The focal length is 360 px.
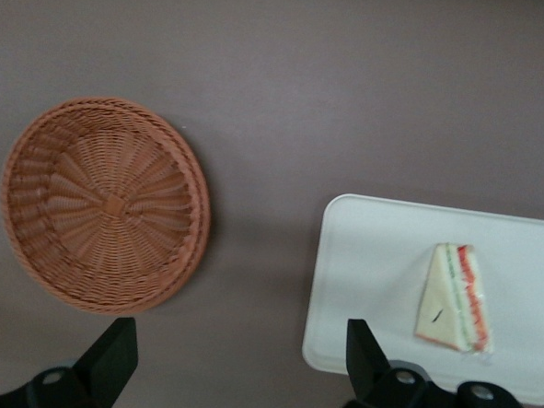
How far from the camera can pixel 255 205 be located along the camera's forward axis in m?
0.514

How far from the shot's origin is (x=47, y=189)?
52.0cm

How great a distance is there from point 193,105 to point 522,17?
17.53 inches

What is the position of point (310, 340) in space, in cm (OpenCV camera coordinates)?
(5.8, 20.3, 52.8)

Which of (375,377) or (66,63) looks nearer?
(375,377)

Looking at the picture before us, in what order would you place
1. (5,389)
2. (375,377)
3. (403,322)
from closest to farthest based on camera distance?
(375,377) < (403,322) < (5,389)

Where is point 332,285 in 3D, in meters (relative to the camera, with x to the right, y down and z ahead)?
(0.088, 0.118, 0.517)

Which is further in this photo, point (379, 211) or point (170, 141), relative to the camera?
point (379, 211)

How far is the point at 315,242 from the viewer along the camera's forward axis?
20.25 inches

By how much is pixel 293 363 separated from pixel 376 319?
0.466ft

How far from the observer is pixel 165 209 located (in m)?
0.510

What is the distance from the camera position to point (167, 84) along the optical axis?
0.502 meters

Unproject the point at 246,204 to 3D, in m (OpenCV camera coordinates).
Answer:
(-0.037, 0.000, 0.514)

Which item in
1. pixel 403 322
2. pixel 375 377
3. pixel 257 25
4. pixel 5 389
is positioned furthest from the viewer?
pixel 5 389

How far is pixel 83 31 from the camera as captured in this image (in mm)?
502

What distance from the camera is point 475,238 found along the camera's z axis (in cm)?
49.6

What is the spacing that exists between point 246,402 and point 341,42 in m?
0.548

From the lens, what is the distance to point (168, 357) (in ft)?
1.810

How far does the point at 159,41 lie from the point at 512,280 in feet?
1.957

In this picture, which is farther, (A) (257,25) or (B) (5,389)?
(B) (5,389)

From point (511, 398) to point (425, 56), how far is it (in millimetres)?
475

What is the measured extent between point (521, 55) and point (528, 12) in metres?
0.052

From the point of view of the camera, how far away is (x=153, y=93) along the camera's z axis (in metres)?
0.505
